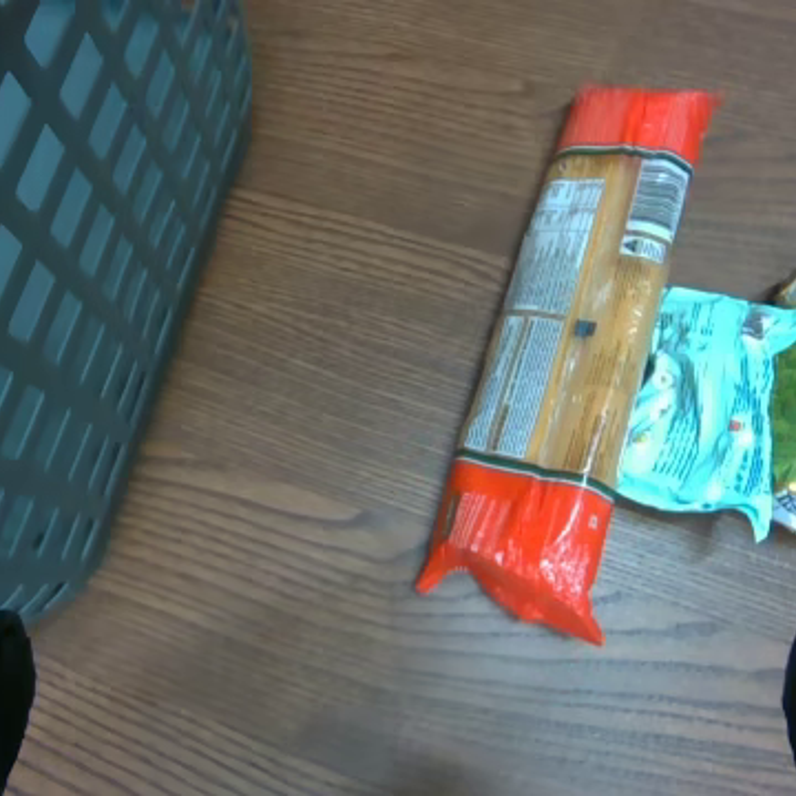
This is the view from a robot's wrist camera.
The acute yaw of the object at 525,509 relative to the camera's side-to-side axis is 74°.
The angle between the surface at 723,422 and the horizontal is 25°.
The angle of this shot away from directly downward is 18°.
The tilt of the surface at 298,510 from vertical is 90°.
